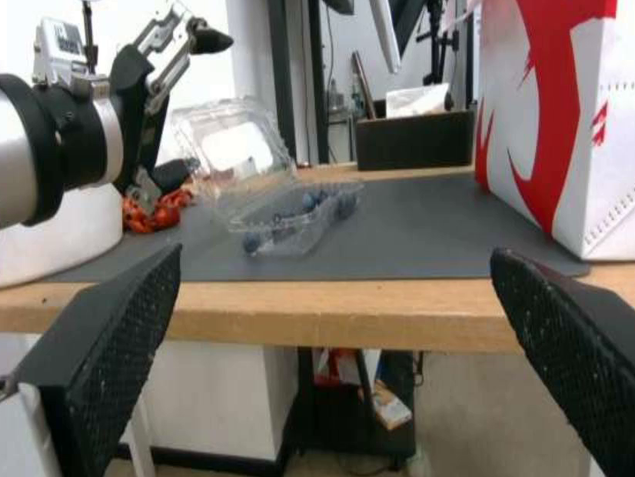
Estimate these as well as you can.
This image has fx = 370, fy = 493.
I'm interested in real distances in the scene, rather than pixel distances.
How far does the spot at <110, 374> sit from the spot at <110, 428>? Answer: The vector from the spot at <110, 428> to the spot at <110, 374> has a length of 0.9cm.
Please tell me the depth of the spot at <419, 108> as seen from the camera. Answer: The camera is separated from the spot at <419, 108> by 77.9cm.
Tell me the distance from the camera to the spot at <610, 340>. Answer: Along the camera's viewing axis, the spot at <610, 340> is 7.7cm out.
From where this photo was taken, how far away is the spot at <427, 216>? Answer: The depth of the spot at <427, 216> is 45.2cm.
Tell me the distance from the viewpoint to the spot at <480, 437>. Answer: The photo places the spot at <480, 437> at a depth of 129.5cm.
